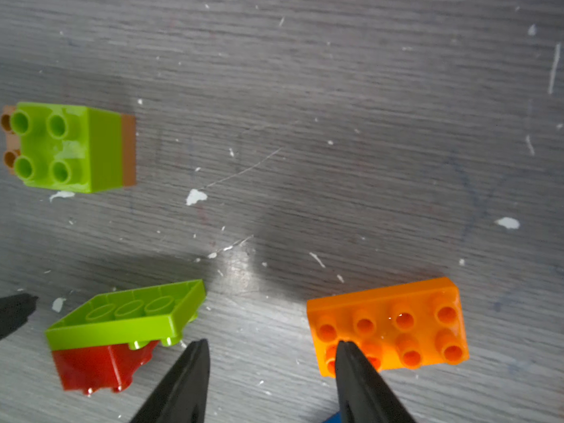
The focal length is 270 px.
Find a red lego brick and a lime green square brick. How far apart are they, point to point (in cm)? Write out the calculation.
Red lego brick: at (91, 367), depth ≈ 11.4 cm
Lime green square brick: at (134, 317), depth ≈ 11.1 cm
Gap across the image ≈ 2.9 cm
Depth gap = 11.4 - 11.1 = 0.3 cm
Total distance = sqrt(gap across the image^2 + depth gap^2) = sqrt(2.9^2 + 0.3^2) = 2.9 cm
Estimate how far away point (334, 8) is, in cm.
10.7
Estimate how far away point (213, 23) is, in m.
0.12
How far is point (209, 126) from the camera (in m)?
0.12
